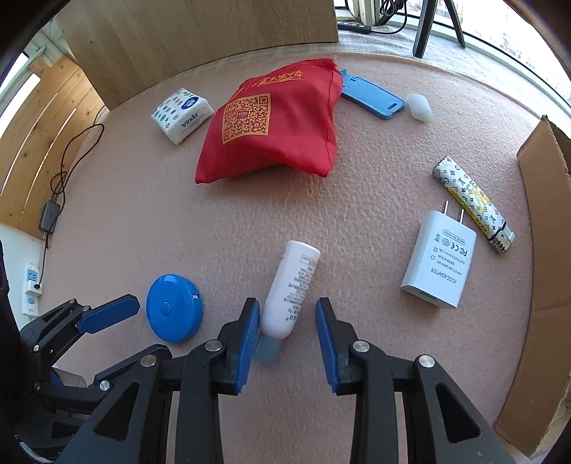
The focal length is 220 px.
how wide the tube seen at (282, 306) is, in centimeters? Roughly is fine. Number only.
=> 2
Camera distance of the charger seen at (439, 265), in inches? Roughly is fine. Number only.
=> 4
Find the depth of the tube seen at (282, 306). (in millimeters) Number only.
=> 113
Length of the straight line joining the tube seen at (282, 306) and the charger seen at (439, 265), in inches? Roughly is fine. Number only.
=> 3
